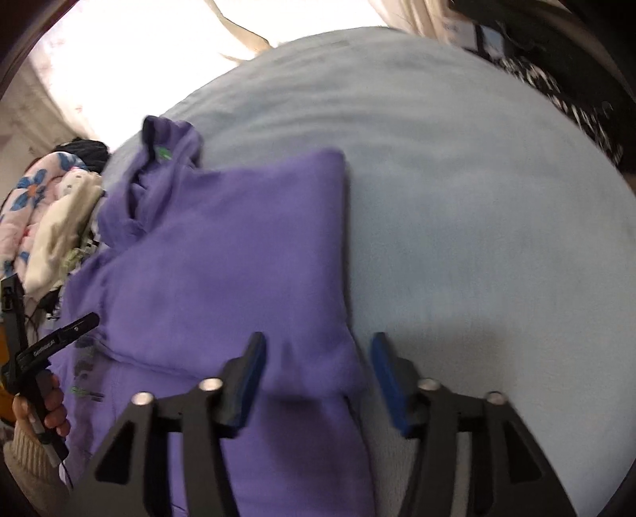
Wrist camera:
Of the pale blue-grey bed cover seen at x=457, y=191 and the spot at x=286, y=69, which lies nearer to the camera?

the pale blue-grey bed cover seen at x=457, y=191

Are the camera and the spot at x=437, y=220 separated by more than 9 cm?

yes

